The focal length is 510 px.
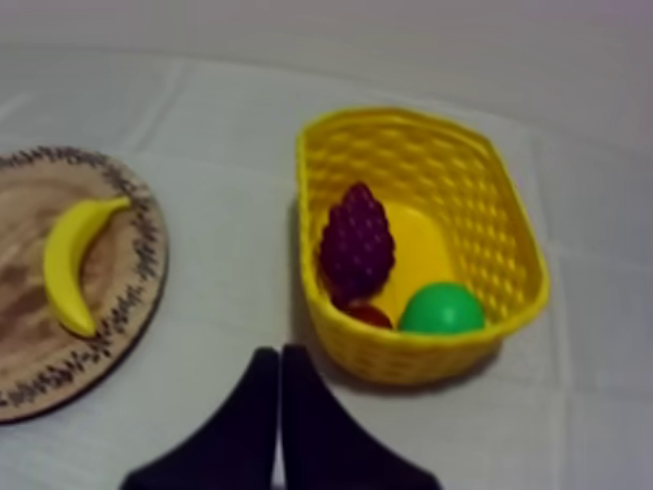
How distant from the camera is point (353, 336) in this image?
0.30m

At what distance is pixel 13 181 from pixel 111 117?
5.42 inches

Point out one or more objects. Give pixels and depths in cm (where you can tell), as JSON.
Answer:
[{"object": "small red fruit", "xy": [369, 316]}, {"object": "banana", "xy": [72, 261], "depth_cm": 37.6}, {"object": "green round fruit", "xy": [442, 312], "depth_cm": 35.9}, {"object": "basket", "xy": [524, 254], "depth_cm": 36.9}]

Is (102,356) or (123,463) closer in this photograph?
(123,463)

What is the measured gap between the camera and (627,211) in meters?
0.56

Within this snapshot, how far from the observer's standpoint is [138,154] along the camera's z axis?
1.640 feet

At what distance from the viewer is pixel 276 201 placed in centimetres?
48.4

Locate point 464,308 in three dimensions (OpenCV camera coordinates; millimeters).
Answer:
(102, 46, 361)

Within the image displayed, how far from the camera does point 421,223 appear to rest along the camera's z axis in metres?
0.49

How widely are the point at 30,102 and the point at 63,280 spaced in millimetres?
316

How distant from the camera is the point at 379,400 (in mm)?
374

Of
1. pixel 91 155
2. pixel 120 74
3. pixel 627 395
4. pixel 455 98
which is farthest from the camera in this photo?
pixel 455 98

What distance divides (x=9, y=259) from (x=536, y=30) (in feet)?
2.11

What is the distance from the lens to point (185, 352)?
0.38m

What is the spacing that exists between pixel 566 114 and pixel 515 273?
1.198 feet

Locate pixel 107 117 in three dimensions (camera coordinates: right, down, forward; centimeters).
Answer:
(-24.9, -14.6, 52.9)

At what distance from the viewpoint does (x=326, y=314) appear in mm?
299

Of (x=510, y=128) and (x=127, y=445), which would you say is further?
(x=510, y=128)
